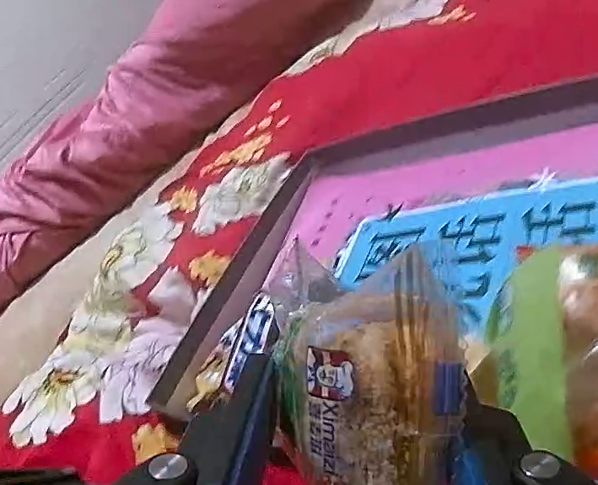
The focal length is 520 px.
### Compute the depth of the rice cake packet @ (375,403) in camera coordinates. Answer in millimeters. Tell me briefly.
Around 89 mm.

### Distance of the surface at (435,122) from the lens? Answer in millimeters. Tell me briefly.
330 mm.

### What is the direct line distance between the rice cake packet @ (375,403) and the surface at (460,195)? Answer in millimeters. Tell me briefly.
About 231 mm.

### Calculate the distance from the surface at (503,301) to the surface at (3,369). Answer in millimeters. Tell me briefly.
Straight line: 652 mm.

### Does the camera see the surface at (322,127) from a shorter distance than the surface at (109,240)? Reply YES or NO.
YES

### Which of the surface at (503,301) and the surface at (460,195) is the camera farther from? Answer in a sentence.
My answer is the surface at (460,195).

